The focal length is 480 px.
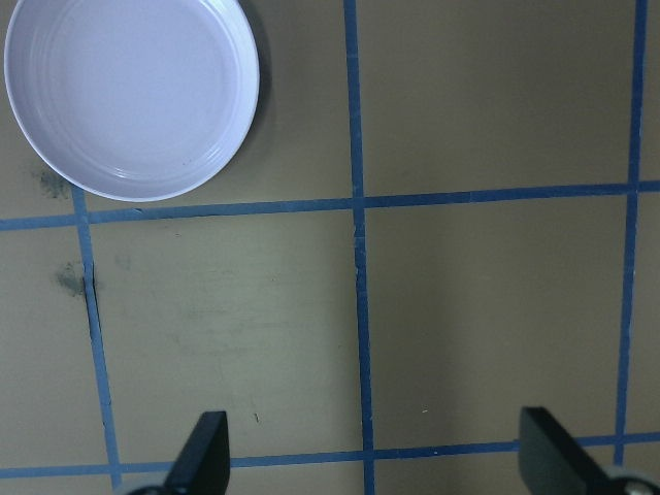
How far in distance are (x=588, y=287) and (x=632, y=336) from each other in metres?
0.07

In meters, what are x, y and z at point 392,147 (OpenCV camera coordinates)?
(0.048, -0.083, 0.409)

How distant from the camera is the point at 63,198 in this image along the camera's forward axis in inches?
16.19

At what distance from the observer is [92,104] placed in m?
0.40

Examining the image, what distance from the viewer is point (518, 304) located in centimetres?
43.2

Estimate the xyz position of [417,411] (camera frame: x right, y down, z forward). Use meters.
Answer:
(0.076, 0.157, 0.447)

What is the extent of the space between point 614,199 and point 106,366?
47.9 cm

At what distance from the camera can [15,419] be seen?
0.44 m

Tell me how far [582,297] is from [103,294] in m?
0.43

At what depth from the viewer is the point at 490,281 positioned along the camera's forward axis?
0.43 metres

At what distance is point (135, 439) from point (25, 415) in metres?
0.10

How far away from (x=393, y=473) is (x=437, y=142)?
312mm

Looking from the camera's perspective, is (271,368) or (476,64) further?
(271,368)

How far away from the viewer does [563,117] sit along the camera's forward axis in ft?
1.33

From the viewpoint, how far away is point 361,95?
0.40 metres

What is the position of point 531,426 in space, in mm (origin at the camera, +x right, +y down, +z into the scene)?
(56, 52, 136)

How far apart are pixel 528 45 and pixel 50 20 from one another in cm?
38.8

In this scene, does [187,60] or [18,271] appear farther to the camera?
[18,271]

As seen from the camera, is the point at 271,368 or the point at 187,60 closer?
the point at 187,60

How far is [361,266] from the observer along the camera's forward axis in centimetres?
42.4

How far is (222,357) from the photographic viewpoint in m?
0.44
